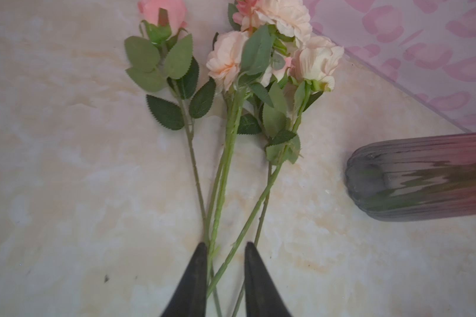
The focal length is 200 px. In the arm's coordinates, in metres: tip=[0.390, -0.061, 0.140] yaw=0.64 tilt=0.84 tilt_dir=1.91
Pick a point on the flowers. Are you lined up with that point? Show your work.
Flowers: at (226, 59)
Spot straight below the gripper: (184, 232)
Offset right in the image ≈ 0.026 m
Offset up in the image ≈ 0.164 m
Image right, in the arm's axes = (cos(yaw), sin(yaw)) = (cos(0.64), sin(0.64)) = (0.802, 0.597)
Image up, in the arm's axes = (-sin(yaw), cos(yaw)) = (-0.597, 0.802)
Move = offset right × image right + offset up × image up = 0.026 × (0.802, 0.597) + 0.164 × (-0.597, 0.802) = (-0.077, 0.147) m
New position = tip + move = (0.390, -0.061) + (-0.077, 0.147) = (0.313, 0.086) m
Length of the move = √((-0.077)² + 0.147²) = 0.166 m
Lined up (within 0.02 m)? 0.166 ≥ 0.02, so no
